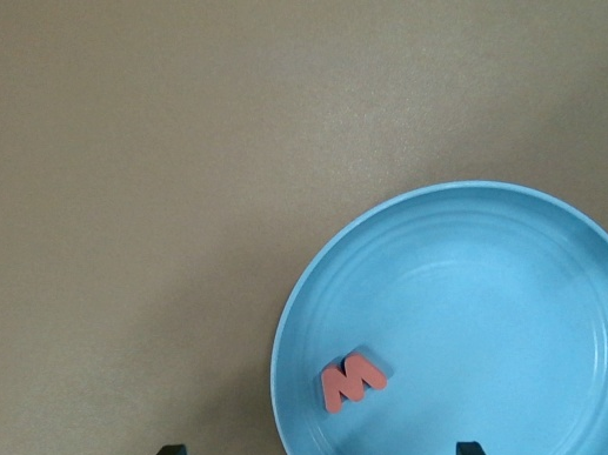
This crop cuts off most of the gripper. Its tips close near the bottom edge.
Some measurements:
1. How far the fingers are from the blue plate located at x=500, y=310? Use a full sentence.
From the fingertips, the distance to the blue plate comes to 0.130 m.
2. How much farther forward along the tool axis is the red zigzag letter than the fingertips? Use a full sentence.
Along the tool axis, the red zigzag letter sits beyond the tool tip by 0.079 m.
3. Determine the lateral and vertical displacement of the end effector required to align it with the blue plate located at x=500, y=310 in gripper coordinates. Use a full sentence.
The sideways and vertical offset from the gripper's axis to the blue plate located at x=500, y=310 is 0.091 m right and 0.035 m up.
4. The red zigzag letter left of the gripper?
no
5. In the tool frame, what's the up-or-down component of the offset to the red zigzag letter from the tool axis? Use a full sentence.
According to the wrist camera, the red zigzag letter sits relative to the claw's center line at 0.005 m up.
